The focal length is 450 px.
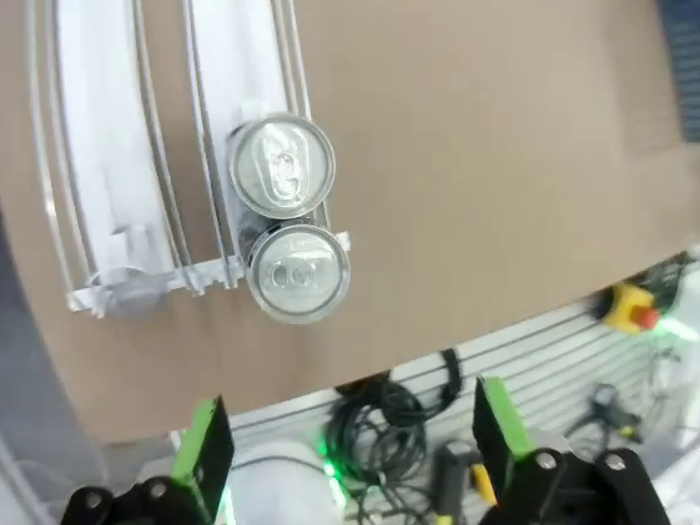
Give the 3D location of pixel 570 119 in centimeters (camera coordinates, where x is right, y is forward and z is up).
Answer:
(24.3, 44.0, 15.9)

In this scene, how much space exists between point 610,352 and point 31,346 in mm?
1523

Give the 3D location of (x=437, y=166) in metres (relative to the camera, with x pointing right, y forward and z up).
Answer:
(0.081, 0.406, 0.089)

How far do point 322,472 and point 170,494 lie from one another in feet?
1.60

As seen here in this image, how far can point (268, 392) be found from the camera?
405 mm

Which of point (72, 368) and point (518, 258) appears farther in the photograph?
point (518, 258)

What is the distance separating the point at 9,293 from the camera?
1.09 m

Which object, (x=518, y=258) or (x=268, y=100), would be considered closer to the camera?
(x=268, y=100)

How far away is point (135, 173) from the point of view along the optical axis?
12.88 inches

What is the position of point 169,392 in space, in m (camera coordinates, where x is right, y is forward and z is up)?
(-0.165, 0.378, -0.118)

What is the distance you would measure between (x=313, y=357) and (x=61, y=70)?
1.110 ft

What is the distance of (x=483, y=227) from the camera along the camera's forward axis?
432 mm

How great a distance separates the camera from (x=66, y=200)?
1.045 ft

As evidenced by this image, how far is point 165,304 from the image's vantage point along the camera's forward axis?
36.1 centimetres

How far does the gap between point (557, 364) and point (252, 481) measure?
50.9cm

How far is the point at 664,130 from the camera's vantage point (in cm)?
48.9

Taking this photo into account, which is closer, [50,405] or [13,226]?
[13,226]

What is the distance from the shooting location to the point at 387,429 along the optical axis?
592mm

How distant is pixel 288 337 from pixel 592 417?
26.08 inches

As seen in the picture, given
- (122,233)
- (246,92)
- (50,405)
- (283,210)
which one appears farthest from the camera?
(50,405)

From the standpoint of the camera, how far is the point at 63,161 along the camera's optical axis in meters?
0.31

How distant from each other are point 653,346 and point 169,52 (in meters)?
0.93

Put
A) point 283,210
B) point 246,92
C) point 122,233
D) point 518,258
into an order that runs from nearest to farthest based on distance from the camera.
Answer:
point 283,210 → point 122,233 → point 246,92 → point 518,258
